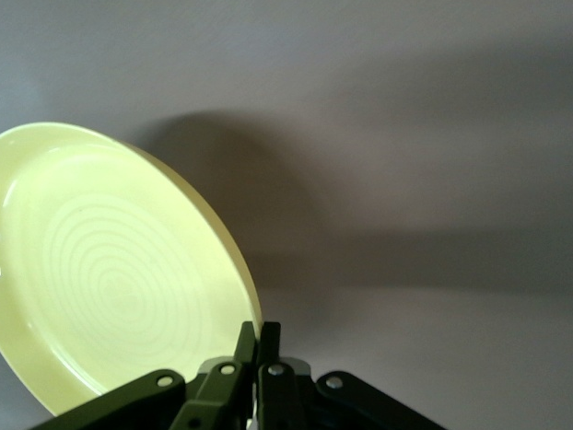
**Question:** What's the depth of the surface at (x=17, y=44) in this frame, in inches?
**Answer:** around 8.7 in

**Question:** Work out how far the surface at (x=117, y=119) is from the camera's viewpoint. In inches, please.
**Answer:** around 8.8 in

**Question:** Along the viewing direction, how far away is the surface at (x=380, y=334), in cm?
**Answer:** around 23.6 cm

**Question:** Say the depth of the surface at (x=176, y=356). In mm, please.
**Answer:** around 191 mm

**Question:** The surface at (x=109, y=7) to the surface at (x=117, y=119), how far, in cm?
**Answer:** around 6.1 cm

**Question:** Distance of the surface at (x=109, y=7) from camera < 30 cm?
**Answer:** yes

